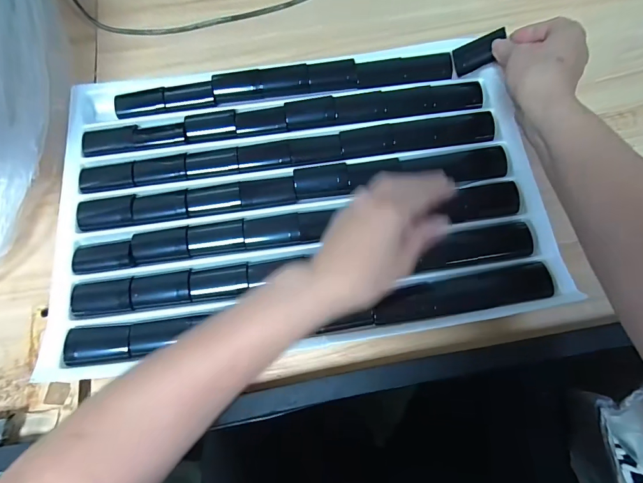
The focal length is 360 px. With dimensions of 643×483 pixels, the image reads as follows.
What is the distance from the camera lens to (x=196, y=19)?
1.544ft

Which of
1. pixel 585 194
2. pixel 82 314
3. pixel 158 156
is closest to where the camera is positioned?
pixel 585 194

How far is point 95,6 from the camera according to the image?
0.482 meters

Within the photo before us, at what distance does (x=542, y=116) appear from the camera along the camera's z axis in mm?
303

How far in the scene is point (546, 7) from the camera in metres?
0.461

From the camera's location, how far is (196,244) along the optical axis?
14.36 inches

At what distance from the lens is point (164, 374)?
25.2 centimetres

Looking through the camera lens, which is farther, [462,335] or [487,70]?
[487,70]

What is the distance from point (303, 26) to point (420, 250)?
14.43 inches

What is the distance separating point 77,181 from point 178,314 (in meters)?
0.192

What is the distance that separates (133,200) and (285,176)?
6.45 inches

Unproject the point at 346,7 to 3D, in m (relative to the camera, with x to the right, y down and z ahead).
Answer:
(0.035, -0.325, 0.496)

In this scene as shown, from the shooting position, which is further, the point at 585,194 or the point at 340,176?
the point at 340,176

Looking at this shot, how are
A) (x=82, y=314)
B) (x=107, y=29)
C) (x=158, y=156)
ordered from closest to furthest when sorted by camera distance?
1. (x=82, y=314)
2. (x=158, y=156)
3. (x=107, y=29)

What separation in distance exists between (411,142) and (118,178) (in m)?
0.325

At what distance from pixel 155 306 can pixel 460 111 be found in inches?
15.30

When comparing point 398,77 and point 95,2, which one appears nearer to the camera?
point 398,77

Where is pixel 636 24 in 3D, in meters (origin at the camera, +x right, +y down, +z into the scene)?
(0.398, -0.273, 0.450)

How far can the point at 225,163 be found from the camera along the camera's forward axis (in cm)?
39.2

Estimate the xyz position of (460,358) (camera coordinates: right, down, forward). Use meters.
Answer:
(0.143, 0.120, 0.365)

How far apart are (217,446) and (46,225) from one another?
1.075ft

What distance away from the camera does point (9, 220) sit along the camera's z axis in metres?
0.352

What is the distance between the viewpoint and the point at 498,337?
361 mm
